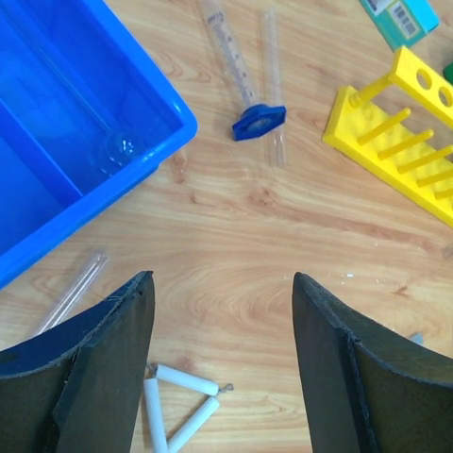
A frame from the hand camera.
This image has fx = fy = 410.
From which side should air be blown at the yellow rack at (367, 134) to move it toward the photo's middle, right or left?
=> Right.
Placing a thin print of this photo face down on a lightbox and looking down through the paper, which side would the blue tray at (3, 112) appear on: right or left?
=> Right.
Suppose the blue tray at (3, 112) gets nudged to the left in the picture; would it end up more centred?
=> No.
